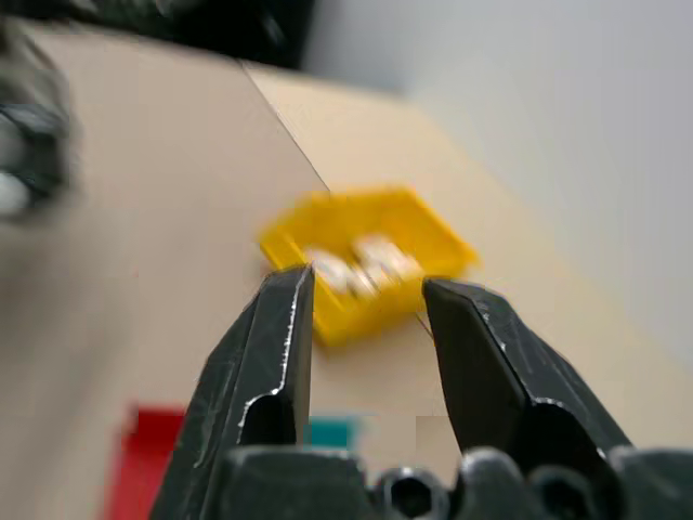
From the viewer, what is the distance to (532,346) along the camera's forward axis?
65 mm

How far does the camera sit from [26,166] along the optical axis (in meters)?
0.207

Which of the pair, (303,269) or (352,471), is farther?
(303,269)

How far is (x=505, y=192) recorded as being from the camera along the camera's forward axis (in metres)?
0.706

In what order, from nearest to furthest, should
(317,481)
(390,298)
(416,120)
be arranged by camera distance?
1. (317,481)
2. (390,298)
3. (416,120)

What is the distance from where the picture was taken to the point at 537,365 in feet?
0.204

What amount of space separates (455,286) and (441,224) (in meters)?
0.340

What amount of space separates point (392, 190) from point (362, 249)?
0.226 ft

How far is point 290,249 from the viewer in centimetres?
35.5

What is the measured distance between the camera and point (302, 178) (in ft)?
1.783

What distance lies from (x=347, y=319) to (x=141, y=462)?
16.0 centimetres

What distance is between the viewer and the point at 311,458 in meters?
0.049

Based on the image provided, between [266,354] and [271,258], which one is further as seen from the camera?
[271,258]

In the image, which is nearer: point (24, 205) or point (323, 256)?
point (24, 205)

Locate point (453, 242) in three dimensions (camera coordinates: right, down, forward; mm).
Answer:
(107, -17, 408)

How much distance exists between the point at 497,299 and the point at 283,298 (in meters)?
0.038

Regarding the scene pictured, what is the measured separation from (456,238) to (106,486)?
1.074ft

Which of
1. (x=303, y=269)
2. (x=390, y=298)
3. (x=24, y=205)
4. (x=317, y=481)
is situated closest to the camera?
(x=317, y=481)

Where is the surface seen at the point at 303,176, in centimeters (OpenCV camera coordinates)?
(-4.8, -10.8, 55.0)

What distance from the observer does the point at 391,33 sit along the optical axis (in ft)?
2.905

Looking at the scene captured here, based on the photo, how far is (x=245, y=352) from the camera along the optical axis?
63 millimetres

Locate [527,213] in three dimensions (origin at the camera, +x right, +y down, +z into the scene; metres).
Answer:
(0.294, -0.073, 0.673)

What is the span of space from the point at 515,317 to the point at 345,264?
1.099ft
